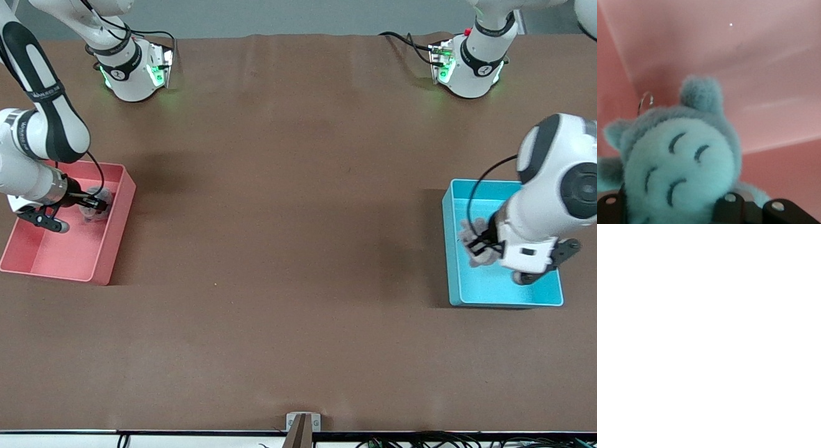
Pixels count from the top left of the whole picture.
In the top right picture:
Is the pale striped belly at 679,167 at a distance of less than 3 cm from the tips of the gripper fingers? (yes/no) no
